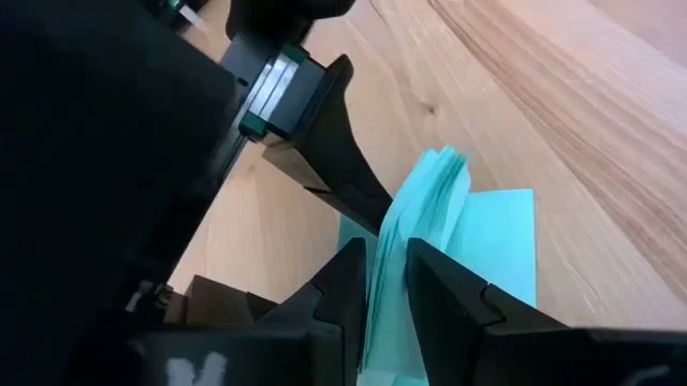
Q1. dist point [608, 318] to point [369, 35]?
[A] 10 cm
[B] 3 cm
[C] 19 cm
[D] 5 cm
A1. [C] 19 cm

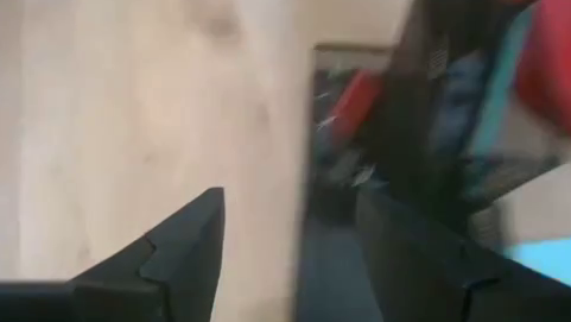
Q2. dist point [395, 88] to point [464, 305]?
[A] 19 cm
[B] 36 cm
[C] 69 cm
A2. [A] 19 cm

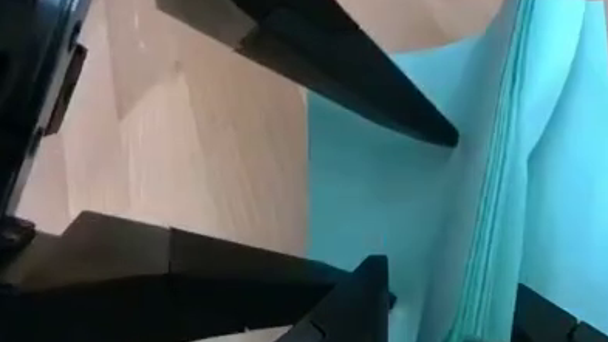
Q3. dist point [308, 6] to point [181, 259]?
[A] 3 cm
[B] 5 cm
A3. [B] 5 cm

